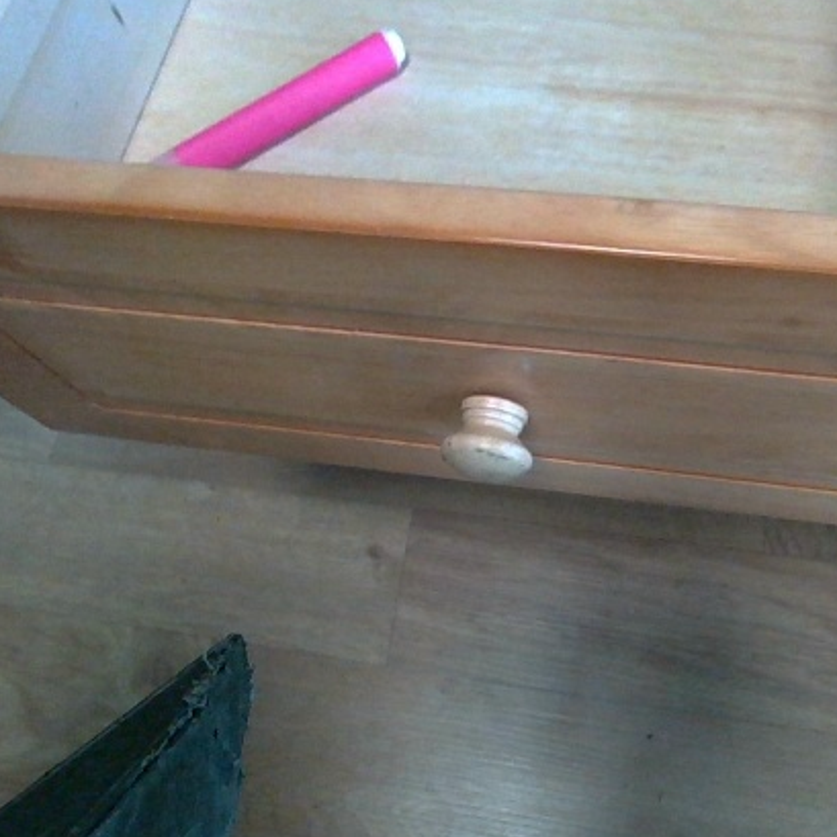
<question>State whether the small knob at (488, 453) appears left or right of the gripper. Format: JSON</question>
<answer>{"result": "left"}</answer>
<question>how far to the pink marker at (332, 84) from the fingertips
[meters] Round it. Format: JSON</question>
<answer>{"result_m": 0.28}</answer>
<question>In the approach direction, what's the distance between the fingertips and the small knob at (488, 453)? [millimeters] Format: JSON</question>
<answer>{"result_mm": 112}</answer>
